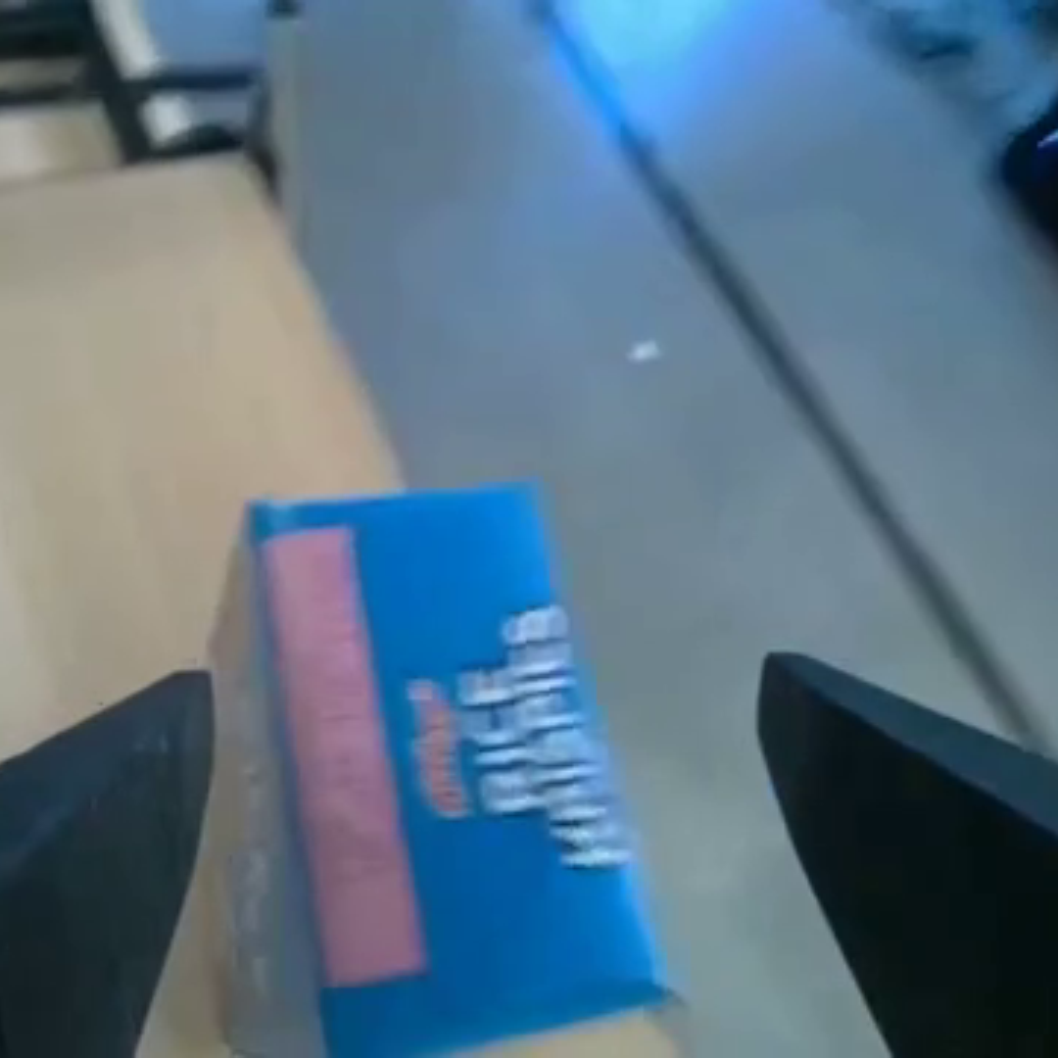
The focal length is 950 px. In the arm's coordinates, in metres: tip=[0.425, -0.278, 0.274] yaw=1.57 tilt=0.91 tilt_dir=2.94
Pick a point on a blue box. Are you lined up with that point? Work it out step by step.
Blue box: at (445, 780)
Where the gripper would land if lowered vertically: (467, 719)
Offset right in the picture ≈ -0.003 m
Offset up in the picture ≈ -0.007 m
Picture right, in the arm's axes = (cos(yaw), sin(yaw)) = (cos(1.57), sin(1.57)) = (0.001, 1.000)
Picture up, in the arm's axes = (-sin(yaw), cos(yaw)) = (-1.000, 0.001)
Move = offset right · picture right + offset up · picture up = -0.003 · (0.001, 1.000) + (-0.007) · (-1.000, 0.001) = (0.007, -0.003) m
New position = tip + move = (0.425, -0.278) + (0.007, -0.003) = (0.432, -0.281) m
Length of the move = √(0.007² + (-0.003)²) = 0.008 m
Lined up (within 0.02 m)? 0.008 < 0.02, so yes
